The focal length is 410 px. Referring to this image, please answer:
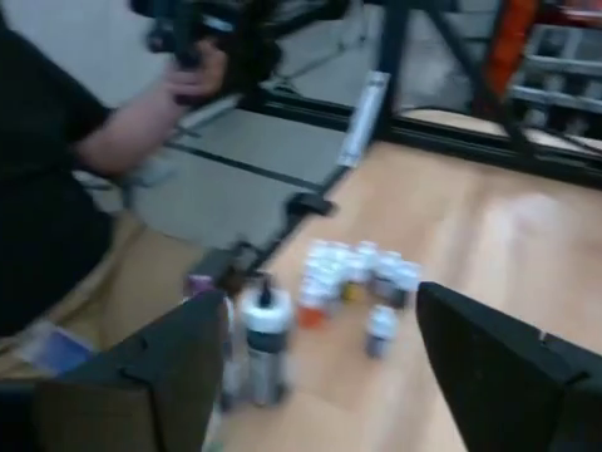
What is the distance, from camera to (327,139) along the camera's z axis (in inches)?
99.08

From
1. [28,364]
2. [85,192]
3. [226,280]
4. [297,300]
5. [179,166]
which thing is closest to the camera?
[226,280]

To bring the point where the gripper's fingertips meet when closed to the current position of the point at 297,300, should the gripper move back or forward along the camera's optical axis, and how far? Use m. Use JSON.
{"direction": "forward", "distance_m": 0.273}

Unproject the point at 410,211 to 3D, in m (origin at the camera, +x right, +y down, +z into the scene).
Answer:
(0.135, -0.018, 0.510)

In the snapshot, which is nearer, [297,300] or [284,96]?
[297,300]

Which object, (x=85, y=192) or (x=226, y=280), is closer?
(x=226, y=280)

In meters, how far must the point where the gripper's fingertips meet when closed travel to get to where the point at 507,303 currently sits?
0.34

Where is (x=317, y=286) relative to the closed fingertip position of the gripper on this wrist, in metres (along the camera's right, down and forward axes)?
(0.008, 0.032, 0.235)

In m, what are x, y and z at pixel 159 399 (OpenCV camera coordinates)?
(-0.022, 0.027, 0.061)

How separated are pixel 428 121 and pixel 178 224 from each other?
1371 mm

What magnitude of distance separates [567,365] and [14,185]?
0.67m

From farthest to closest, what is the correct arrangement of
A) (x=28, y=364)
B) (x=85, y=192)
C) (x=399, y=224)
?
(x=85, y=192) > (x=28, y=364) > (x=399, y=224)

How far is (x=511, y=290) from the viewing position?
40.4cm

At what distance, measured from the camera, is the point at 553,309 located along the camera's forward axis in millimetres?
386

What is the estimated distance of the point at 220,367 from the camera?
0.10 m

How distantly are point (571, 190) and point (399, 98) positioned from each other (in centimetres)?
27.1

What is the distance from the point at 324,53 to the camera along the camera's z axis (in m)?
3.77

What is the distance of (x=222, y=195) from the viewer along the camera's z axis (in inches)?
79.55

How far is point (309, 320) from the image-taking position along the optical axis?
354 millimetres

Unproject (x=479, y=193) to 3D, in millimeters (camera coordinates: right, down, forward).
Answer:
(236, -42, 547)

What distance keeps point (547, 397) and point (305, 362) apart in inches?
11.10

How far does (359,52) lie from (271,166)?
2.58m

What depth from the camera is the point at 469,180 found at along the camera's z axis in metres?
0.57

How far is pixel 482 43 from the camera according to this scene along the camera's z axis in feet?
7.52

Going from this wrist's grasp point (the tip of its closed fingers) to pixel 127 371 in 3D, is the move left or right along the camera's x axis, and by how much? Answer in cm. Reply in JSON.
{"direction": "left", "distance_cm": 3.2}

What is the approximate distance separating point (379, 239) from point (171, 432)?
413 mm

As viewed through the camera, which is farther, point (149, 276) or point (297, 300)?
point (149, 276)
